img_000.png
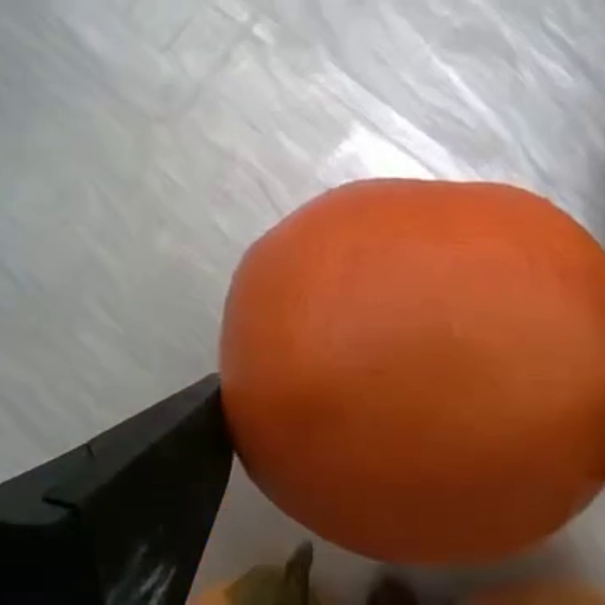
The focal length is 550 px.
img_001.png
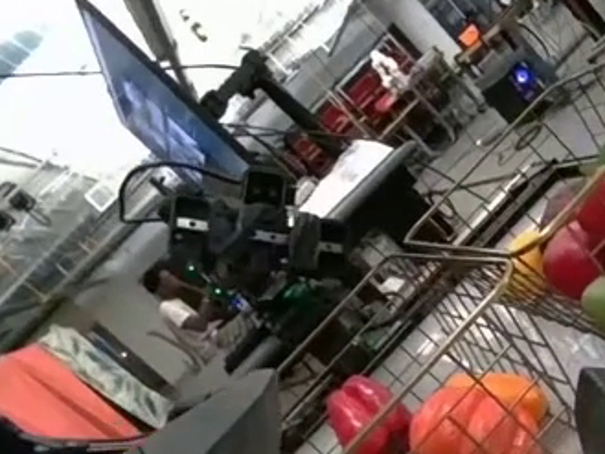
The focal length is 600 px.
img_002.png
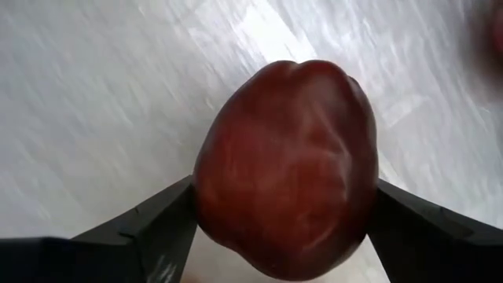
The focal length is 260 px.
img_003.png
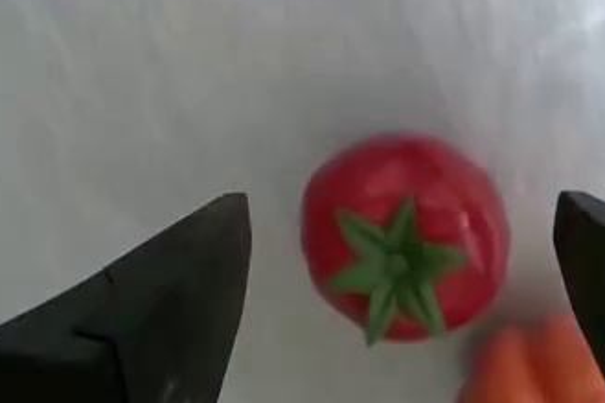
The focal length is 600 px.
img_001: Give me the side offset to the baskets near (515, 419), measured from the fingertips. Right: 77 millimetres.
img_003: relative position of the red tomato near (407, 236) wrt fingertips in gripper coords Right: 8 millimetres, down: 37 millimetres, forward: 55 millimetres.
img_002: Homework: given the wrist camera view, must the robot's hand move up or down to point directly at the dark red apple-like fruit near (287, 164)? Up.
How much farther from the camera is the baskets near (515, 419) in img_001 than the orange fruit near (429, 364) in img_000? 281 millimetres.
